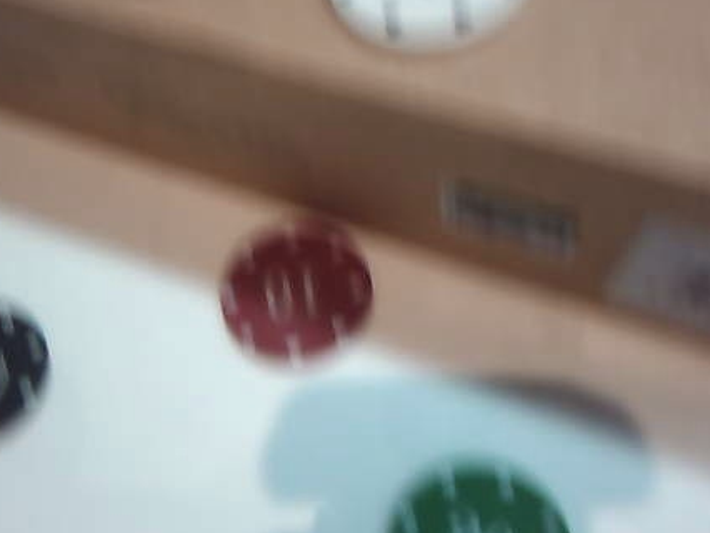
The distance between the lens and the point at x=167, y=224 is 20.3 cm.
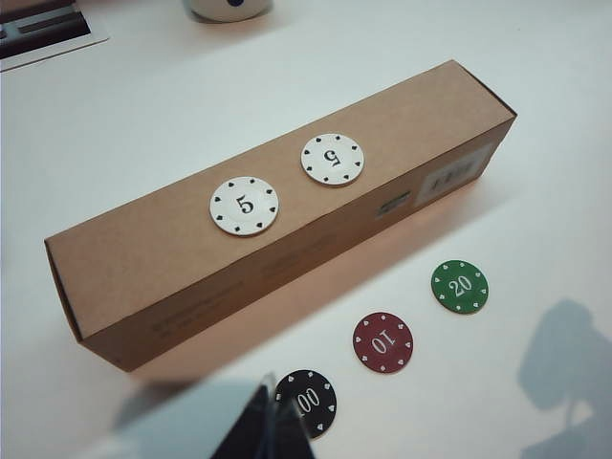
The distance between the lens and the point at x=70, y=400 is 25.6 cm.
